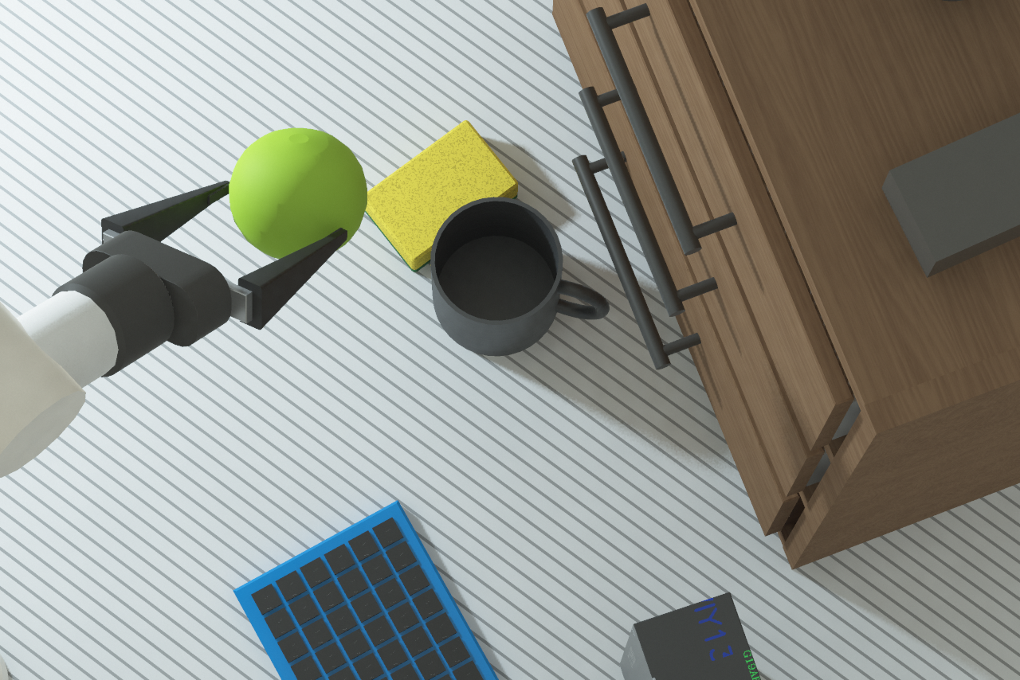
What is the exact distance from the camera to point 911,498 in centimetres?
200.7

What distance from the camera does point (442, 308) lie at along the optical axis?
2114 millimetres

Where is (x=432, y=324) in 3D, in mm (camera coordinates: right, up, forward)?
(-55, 11, 2174)

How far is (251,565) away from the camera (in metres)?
2.133

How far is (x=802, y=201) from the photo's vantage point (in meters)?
1.708

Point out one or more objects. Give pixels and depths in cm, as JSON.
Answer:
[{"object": "sponge", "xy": [436, 191], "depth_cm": 216.4}]

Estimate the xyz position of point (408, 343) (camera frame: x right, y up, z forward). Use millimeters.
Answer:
(-72, -3, 2171)

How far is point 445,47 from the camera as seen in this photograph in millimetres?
2222

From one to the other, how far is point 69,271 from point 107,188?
0.066 m

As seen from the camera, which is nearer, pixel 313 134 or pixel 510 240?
pixel 313 134

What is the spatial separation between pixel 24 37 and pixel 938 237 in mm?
821

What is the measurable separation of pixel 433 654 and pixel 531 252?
0.975 feet

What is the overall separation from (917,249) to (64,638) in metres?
0.730

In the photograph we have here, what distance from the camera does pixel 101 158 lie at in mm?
2200

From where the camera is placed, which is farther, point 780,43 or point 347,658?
point 347,658

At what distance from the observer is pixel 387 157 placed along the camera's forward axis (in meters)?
2.202

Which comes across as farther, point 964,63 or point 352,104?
point 352,104

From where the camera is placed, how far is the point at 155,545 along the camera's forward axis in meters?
2.136
